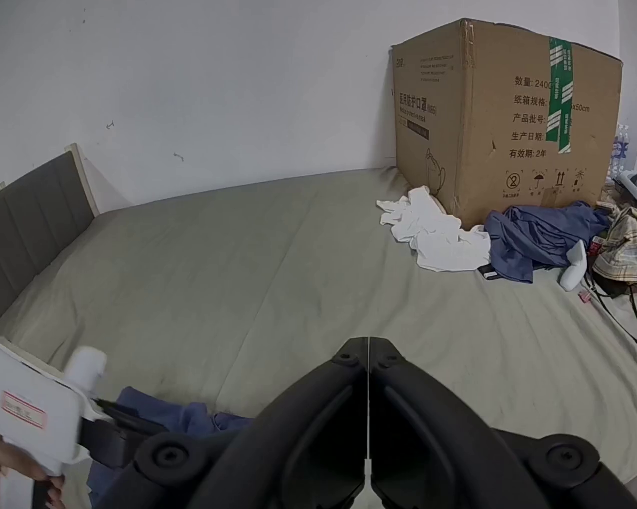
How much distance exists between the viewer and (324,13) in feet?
2.624

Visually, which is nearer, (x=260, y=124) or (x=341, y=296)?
(x=341, y=296)

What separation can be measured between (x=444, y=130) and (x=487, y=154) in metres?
0.122

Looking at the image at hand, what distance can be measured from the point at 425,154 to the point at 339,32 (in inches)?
23.78

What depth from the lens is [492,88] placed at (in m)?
0.425

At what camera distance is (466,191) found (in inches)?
22.04

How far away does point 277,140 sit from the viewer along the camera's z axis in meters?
1.085

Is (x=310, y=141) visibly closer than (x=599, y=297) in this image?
No

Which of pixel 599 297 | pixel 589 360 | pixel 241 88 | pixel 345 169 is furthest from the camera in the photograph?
pixel 345 169

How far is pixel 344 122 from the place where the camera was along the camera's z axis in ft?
3.433

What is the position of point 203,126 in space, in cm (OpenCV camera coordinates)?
(-49.1, -50.6, 104.5)

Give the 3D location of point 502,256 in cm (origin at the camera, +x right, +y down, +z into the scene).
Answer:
(37.1, 1.1, 49.7)

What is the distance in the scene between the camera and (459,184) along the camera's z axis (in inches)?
21.99

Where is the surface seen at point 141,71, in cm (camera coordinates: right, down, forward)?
(-78.2, -72.1, 89.3)

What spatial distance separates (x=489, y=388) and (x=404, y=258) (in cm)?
32.8

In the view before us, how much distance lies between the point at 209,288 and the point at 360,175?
2.384ft

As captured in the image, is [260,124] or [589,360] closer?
[589,360]

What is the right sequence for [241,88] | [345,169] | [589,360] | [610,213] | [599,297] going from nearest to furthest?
1. [589,360]
2. [599,297]
3. [610,213]
4. [241,88]
5. [345,169]

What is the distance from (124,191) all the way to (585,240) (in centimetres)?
174.8

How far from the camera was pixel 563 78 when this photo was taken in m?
0.384

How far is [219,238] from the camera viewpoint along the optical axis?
0.782 m

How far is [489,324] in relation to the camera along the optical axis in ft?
1.325

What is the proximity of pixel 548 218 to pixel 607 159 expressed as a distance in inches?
12.76
